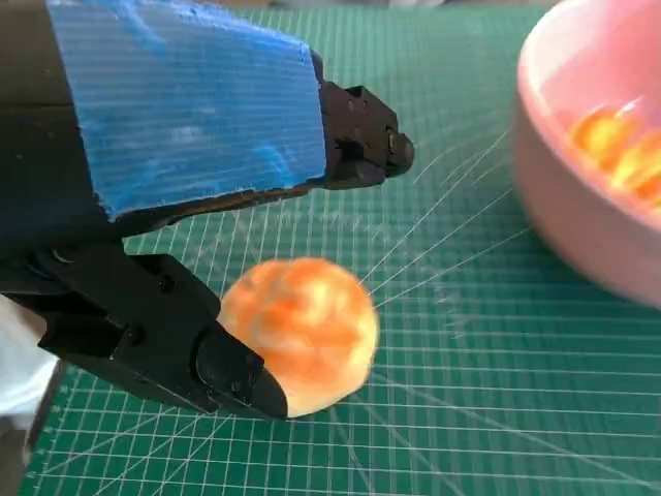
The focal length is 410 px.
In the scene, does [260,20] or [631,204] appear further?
[260,20]

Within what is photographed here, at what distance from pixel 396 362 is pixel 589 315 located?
110mm

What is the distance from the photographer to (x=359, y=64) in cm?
34.7

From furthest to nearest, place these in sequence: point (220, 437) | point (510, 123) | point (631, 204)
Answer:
point (510, 123), point (220, 437), point (631, 204)

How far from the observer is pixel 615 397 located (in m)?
0.197

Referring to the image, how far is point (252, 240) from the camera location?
0.833 feet

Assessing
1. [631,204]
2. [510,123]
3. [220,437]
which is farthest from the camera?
[510,123]

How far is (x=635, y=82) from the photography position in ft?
0.819

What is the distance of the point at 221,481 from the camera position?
0.184 m

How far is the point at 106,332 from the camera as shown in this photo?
72 millimetres

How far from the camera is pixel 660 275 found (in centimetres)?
15.3

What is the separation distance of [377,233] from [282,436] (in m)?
0.128

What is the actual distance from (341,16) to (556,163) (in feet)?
1.007

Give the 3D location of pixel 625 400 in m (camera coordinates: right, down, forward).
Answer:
(0.144, 0.073, 0.196)

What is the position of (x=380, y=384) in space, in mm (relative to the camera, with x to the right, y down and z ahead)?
(26, 68, 204)

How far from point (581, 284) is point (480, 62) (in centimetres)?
21.3

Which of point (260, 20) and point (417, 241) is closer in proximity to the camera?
point (417, 241)

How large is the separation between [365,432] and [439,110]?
24.0 centimetres

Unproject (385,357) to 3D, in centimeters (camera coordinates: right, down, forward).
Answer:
(3.0, 5.6, 21.2)

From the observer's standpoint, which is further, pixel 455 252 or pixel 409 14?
pixel 409 14

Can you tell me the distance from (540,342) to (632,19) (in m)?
0.195

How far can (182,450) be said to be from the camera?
0.629 feet

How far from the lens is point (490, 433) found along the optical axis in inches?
7.49
